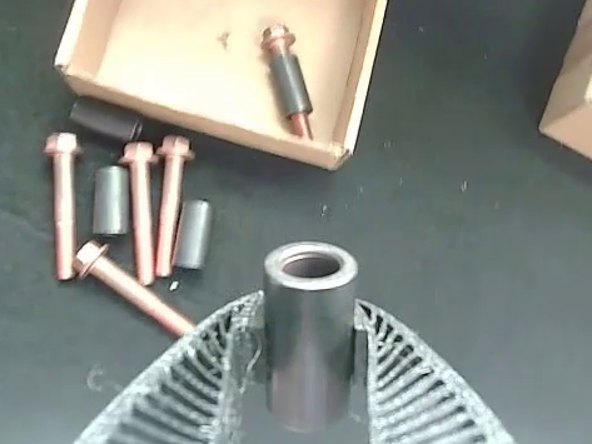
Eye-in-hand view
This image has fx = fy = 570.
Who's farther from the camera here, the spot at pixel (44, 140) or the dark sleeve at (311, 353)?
That's the spot at pixel (44, 140).
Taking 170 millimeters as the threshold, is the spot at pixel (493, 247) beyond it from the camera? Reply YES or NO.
YES.
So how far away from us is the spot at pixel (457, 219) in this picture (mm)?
That's 361 millimeters.
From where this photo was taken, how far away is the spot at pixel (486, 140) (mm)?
Approximately 375 millimeters.
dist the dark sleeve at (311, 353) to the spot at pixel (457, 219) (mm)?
About 265 millimeters, straight-line.
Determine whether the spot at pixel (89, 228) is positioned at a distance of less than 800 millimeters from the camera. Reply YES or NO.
YES.
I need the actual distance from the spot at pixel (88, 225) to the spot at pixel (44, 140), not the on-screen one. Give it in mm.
~57 millimeters
